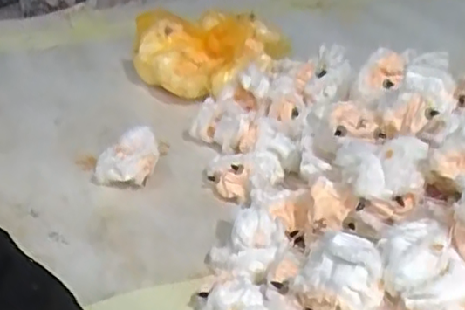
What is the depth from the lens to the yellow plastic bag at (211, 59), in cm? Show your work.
Edge pixels: (133, 46), (288, 53)
Actual size across the line of sight ≈ 16.3 cm
Apparent size = sqrt((288 - 133)^2 + (53 - 46)^2) = 155 px
Focal length ≈ 630 px
Distance = focal length * actual size / apparent size = 630 * 16.3 / 155 = 66.3 cm
